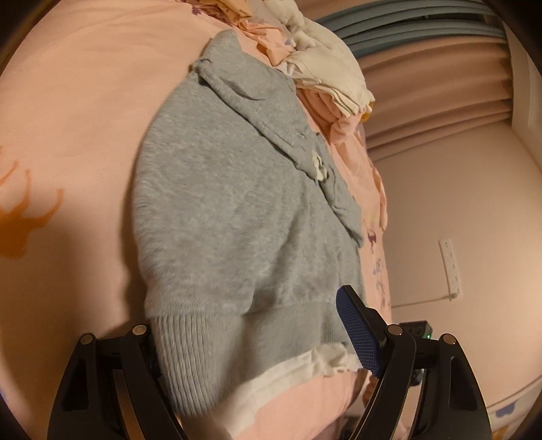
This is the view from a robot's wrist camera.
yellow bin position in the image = not in view
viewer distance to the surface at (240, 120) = 19.3 cm
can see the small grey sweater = Y
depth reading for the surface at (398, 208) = 134.7 cm
